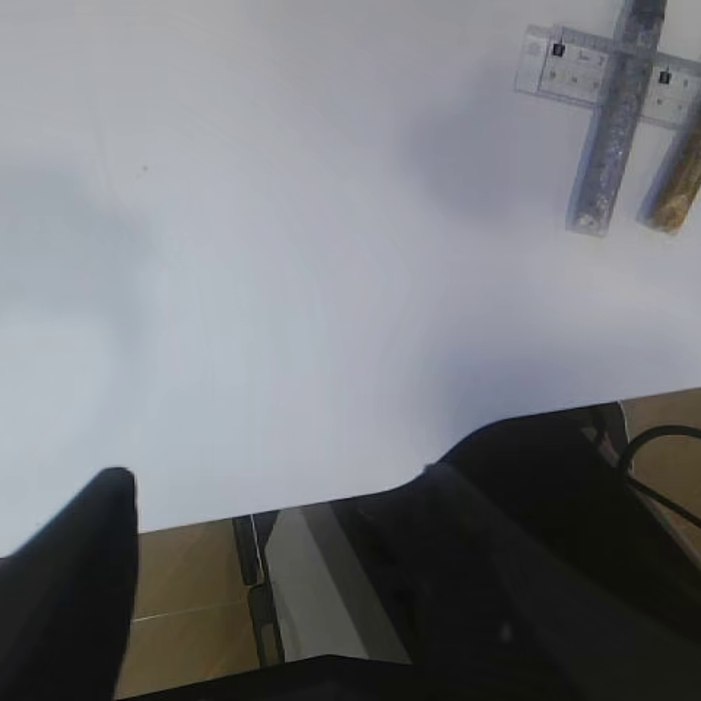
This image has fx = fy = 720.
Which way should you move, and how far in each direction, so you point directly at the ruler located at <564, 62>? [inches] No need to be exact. right: 5, up: 3
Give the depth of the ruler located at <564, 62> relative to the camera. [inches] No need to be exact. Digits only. 13
